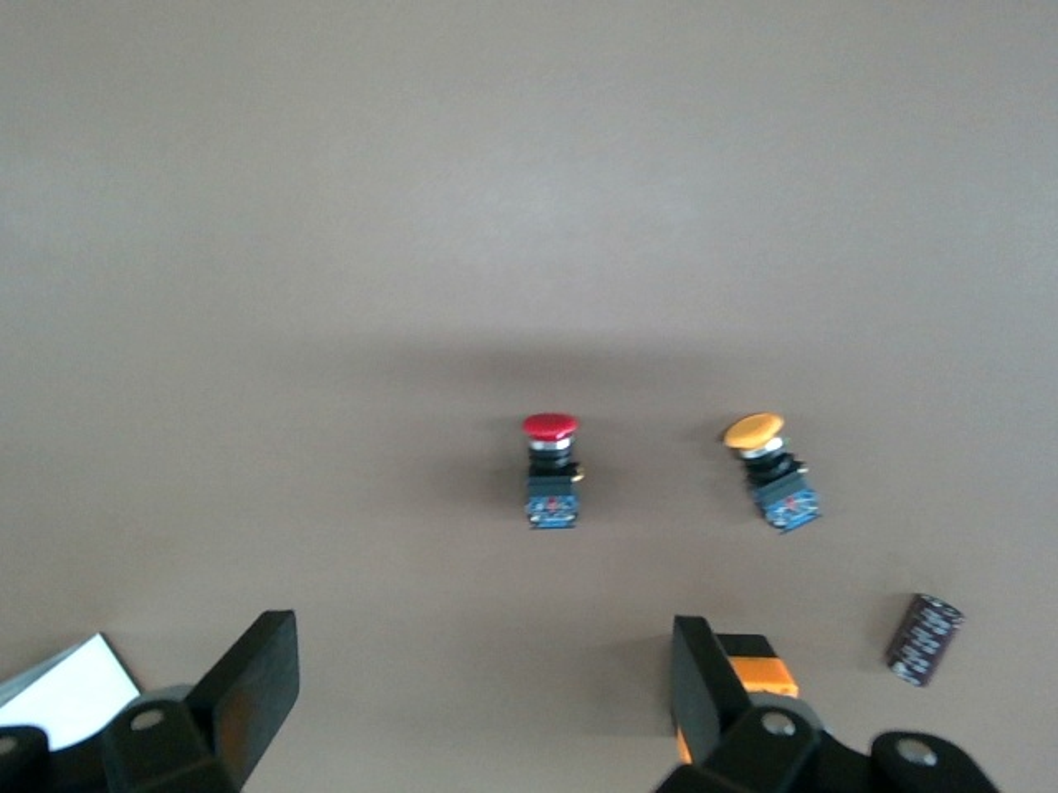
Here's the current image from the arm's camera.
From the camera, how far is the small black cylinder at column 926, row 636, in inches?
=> approx. 18.3 in
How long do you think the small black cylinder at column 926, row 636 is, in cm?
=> approx. 6.4 cm
